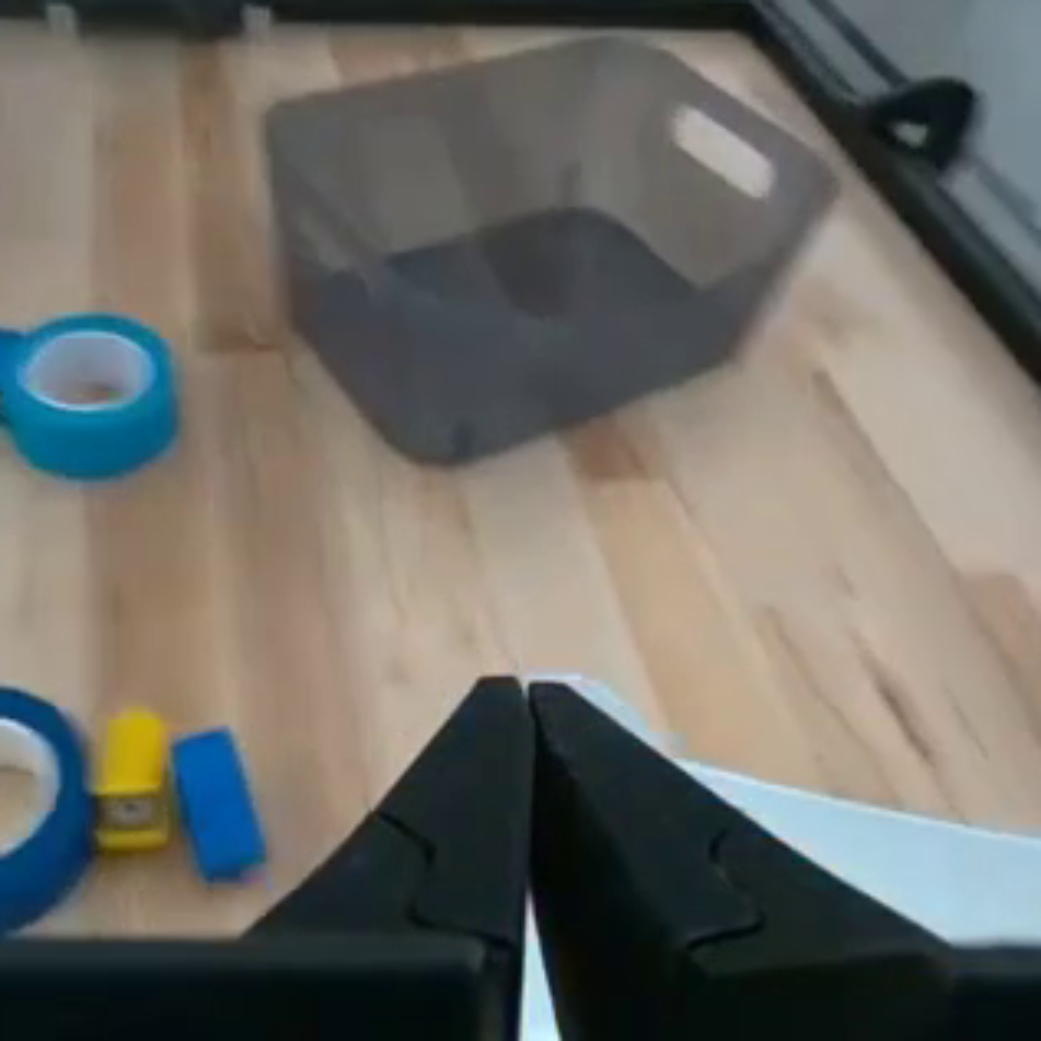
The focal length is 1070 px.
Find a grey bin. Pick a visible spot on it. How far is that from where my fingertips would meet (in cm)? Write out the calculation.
Where the fingertips would meet: at (526, 723), depth ≈ 10.9 cm
Grey bin: at (543, 234), depth ≈ 50.3 cm
Ahead = object depth - fingertip depth = 50.3 - 10.9 = 39.4 cm
Right of the fingertips ≈ 4.6 cm
Down from the fingertips ≈ -16.3 cm
Distance = sqrt(ahead^2 + right^2 + down^2) = sqrt(39.4^2 + 4.6^2 + (-16.3)^2) = 42.9 cm
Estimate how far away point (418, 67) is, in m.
0.602
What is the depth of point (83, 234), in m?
0.468
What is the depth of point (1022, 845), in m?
0.262
